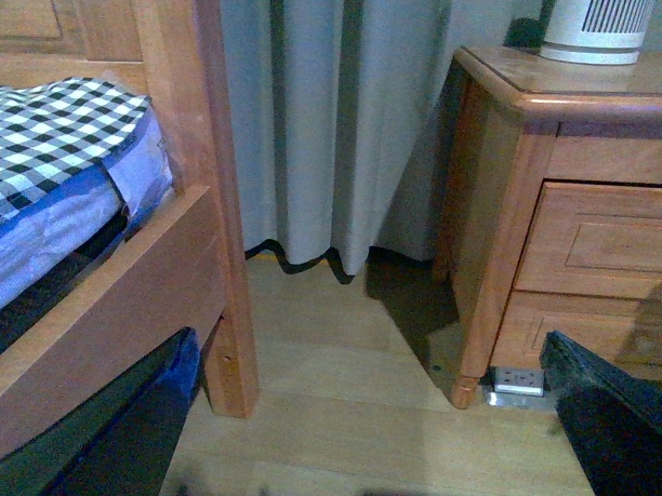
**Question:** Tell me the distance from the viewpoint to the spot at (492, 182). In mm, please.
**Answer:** 521mm

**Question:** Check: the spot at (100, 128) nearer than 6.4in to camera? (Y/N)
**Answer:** N

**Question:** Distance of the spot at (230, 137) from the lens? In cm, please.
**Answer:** 49.2cm

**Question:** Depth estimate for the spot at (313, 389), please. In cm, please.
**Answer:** 71.9cm

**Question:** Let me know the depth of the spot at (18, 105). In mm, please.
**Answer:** 349mm

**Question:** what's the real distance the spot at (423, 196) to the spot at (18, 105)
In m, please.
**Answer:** 0.711m

